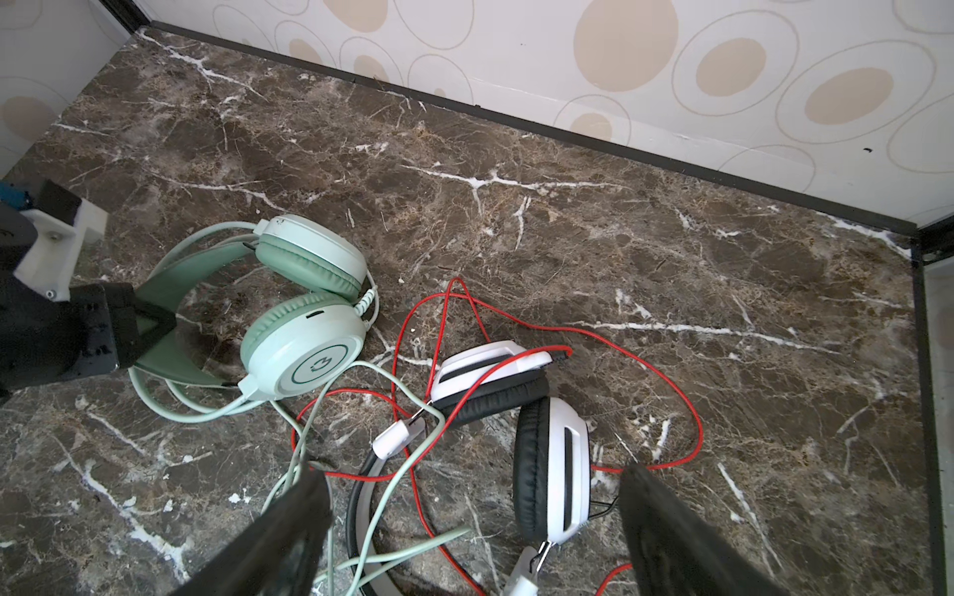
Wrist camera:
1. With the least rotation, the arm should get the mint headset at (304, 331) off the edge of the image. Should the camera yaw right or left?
Right
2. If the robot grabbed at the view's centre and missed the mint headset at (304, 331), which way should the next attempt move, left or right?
Left
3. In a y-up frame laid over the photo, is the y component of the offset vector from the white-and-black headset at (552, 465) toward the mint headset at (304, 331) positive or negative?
Positive
